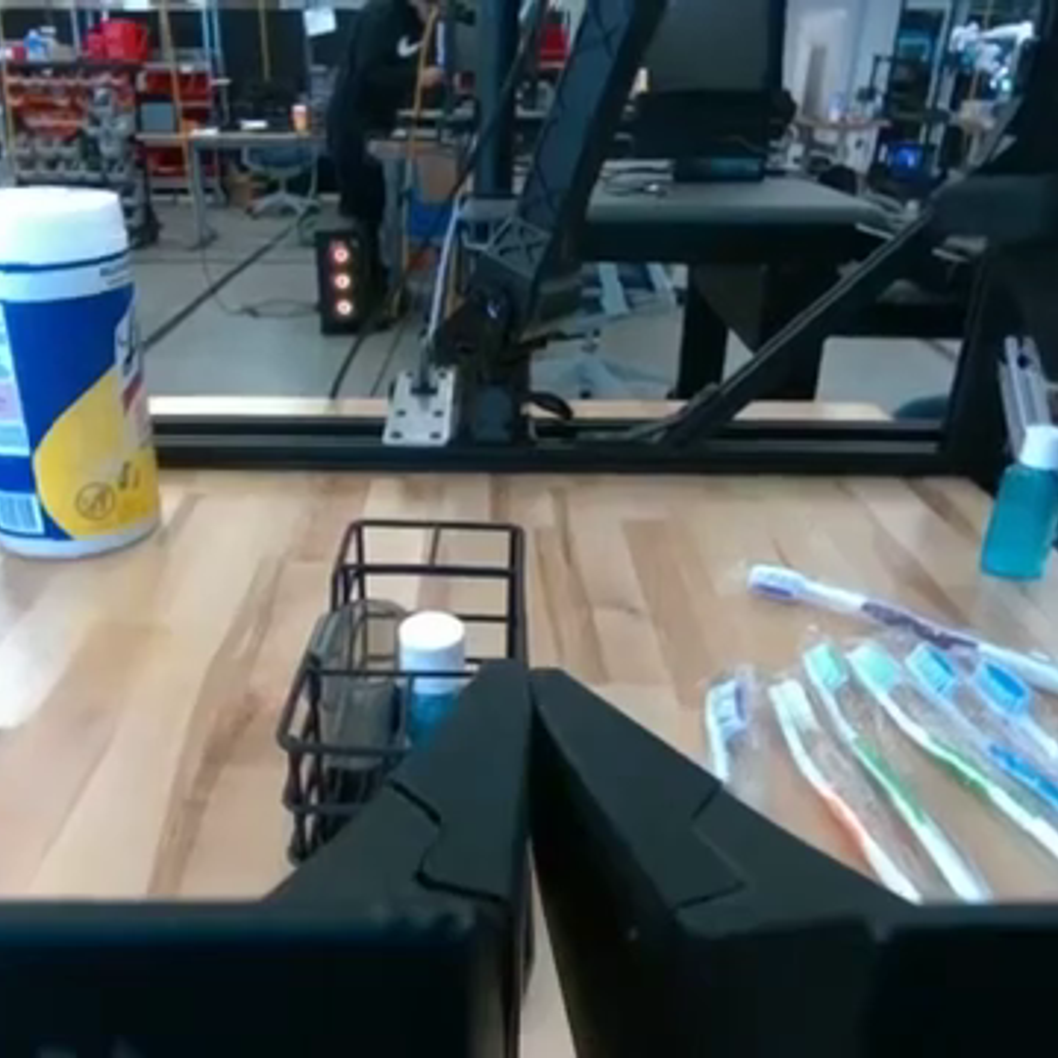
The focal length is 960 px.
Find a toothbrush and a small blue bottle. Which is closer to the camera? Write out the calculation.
Toothbrush: at (824, 662), depth ≈ 48.3 cm
Small blue bottle: at (1033, 495), depth ≈ 55.6 cm
Comparison: 48.3 < 55.6
Closer to the camera: toothbrush
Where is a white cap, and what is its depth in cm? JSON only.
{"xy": [1047, 439], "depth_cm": 54.5}
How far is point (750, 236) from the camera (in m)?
1.015
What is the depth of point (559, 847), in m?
0.086
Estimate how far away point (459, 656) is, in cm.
32.4
